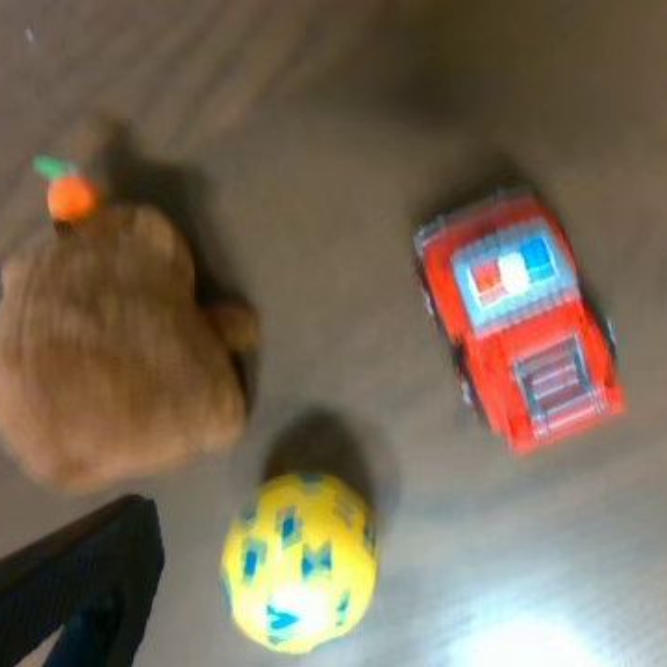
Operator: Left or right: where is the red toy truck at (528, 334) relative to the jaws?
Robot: Right, I think.
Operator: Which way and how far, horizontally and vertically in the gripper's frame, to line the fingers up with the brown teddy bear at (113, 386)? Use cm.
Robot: Move the gripper 10.8 cm to the left and 3.5 cm down.
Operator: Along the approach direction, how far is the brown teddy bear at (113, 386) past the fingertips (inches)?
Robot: Approx. 4.4 in.
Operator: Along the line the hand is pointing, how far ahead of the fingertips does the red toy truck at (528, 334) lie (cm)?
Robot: It's 12.3 cm.
